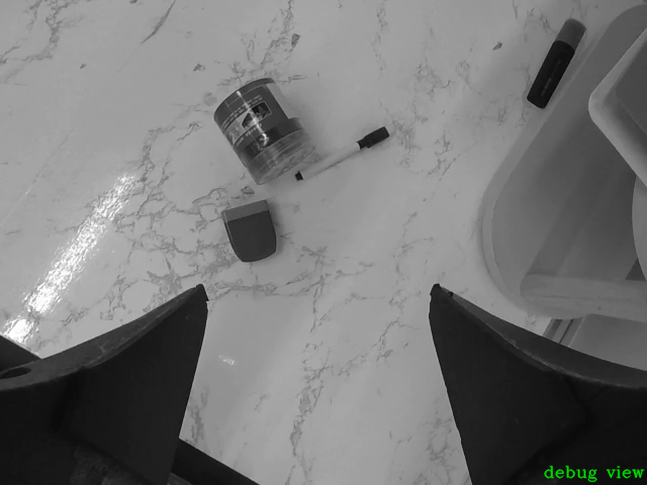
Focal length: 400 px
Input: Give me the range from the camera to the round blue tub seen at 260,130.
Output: 32.8 cm
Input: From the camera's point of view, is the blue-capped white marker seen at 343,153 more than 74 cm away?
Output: No
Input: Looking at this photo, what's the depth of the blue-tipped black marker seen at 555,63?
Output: 43.8 cm
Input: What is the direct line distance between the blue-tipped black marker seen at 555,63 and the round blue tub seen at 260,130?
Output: 34.9 cm
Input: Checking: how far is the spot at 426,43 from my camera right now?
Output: 42.5 cm
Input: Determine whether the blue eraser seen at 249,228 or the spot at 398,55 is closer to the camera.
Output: The blue eraser seen at 249,228
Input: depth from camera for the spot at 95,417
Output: 7.7 cm
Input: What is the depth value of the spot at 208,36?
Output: 38.3 cm
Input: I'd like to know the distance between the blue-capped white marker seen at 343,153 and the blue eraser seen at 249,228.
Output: 12.2 cm
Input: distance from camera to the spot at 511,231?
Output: 40.1 cm
